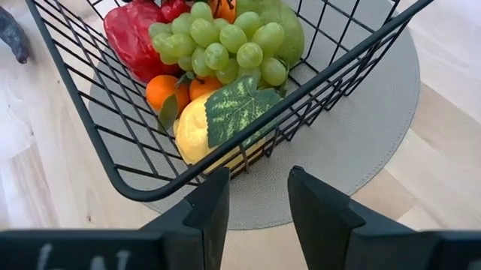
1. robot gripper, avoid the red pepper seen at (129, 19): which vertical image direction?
down
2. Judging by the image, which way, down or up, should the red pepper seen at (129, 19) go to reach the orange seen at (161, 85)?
down
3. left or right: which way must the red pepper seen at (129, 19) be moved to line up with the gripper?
right
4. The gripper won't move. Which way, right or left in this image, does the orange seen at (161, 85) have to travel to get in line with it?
right
